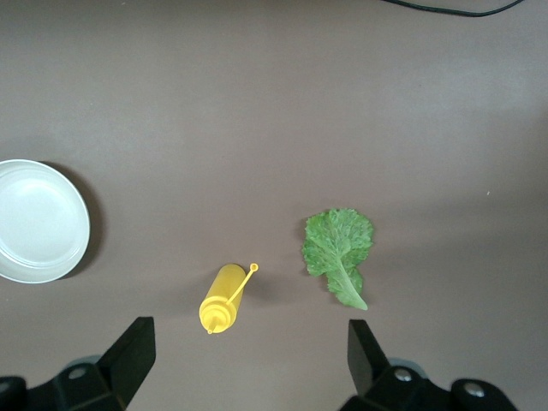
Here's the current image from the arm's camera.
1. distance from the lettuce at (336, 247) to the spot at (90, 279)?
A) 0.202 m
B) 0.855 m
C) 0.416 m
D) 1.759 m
C)
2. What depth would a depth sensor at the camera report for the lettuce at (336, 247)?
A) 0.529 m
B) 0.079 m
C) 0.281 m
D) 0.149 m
A)
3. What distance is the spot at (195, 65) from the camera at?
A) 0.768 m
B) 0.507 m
B)
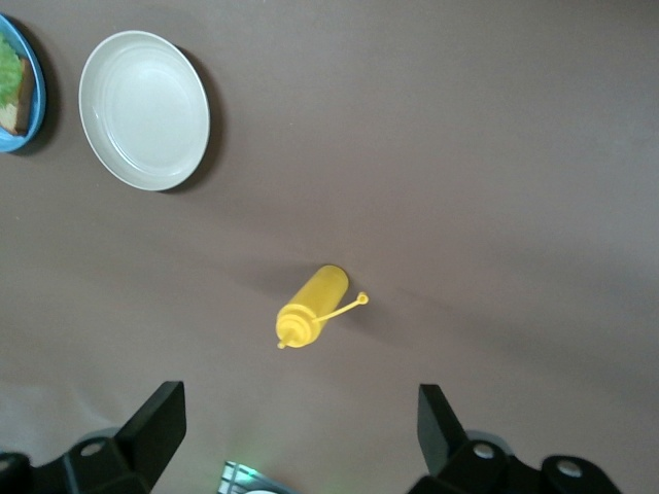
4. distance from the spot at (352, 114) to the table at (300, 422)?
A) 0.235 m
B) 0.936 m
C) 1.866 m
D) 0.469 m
D)
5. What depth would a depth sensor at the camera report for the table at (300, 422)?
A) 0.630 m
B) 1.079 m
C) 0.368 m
A)
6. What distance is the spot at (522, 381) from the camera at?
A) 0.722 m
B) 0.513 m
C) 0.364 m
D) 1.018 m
B)
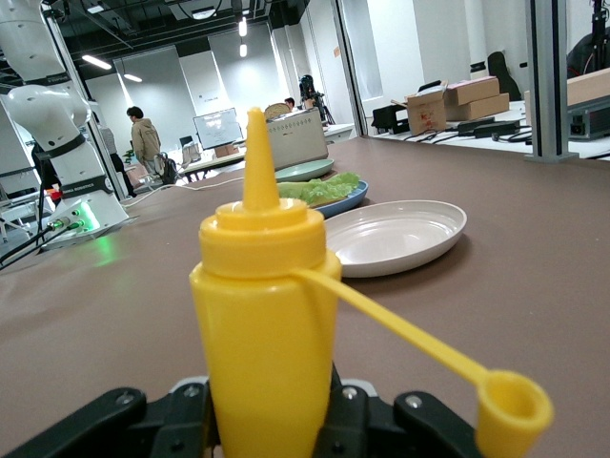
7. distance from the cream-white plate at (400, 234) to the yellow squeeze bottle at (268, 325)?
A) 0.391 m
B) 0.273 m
A)
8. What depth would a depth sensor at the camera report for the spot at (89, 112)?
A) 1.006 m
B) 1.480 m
A)
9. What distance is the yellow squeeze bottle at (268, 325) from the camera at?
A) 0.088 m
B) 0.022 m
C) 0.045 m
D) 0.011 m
A)
